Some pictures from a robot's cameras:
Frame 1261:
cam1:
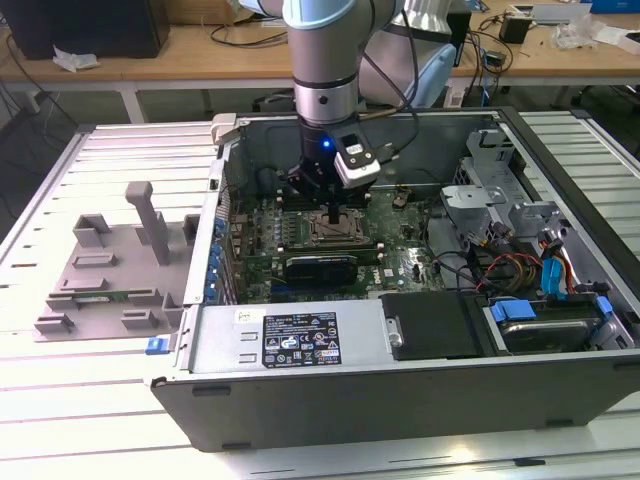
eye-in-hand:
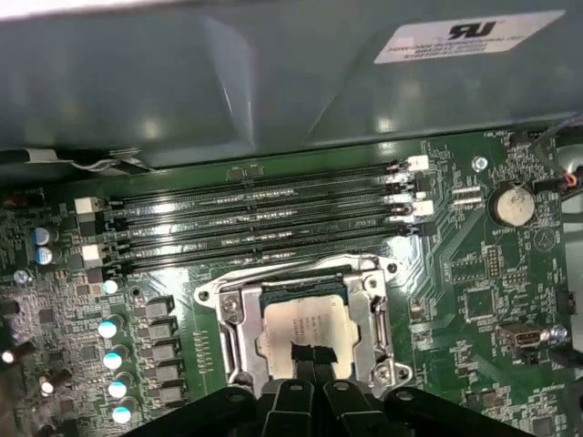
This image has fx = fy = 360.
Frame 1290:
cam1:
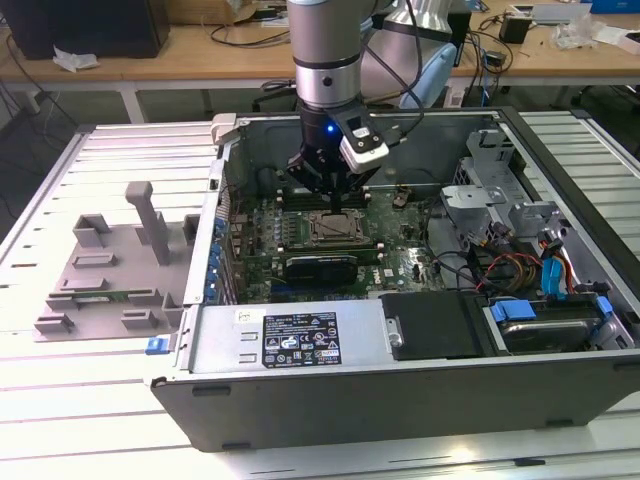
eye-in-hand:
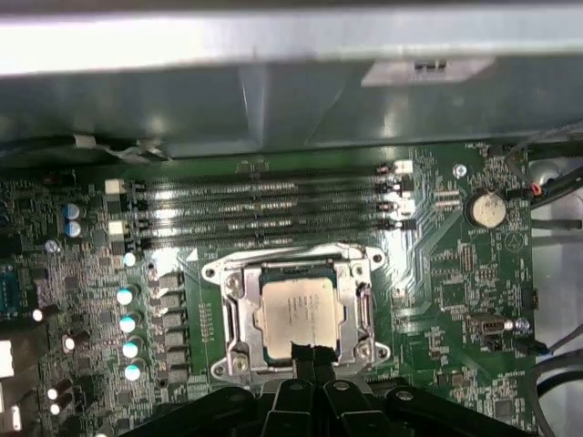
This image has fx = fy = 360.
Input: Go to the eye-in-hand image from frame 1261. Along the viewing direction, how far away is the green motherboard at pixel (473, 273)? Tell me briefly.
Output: 7.5 inches or so.
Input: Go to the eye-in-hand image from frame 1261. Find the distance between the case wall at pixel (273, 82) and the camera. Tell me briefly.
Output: I'd estimate 3.2 inches.
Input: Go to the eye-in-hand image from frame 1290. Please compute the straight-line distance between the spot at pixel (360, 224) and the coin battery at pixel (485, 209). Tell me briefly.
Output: Looks like 2.9 inches.
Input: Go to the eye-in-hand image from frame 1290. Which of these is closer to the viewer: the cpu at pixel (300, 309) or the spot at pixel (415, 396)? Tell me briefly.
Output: Pretty sure it's the spot at pixel (415, 396).
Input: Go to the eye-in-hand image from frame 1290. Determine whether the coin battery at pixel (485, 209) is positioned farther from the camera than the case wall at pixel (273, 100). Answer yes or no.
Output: yes
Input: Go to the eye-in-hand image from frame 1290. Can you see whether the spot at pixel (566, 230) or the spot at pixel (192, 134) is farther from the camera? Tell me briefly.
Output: It would be the spot at pixel (566, 230).
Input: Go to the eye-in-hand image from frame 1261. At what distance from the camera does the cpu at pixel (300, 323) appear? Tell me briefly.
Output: 6.9 inches.
